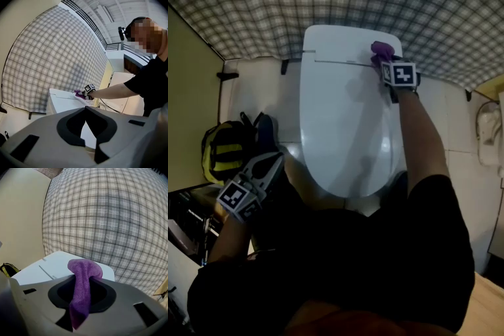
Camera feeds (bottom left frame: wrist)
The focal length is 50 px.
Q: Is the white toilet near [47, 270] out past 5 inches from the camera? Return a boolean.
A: true
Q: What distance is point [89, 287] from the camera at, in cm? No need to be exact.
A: about 8 centimeters
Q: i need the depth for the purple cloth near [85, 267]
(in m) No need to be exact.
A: about 0.10 meters
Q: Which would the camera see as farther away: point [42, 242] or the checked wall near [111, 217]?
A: point [42, 242]
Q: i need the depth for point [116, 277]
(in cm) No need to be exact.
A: about 37 centimeters
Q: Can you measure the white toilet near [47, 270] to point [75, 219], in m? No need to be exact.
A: about 0.41 meters
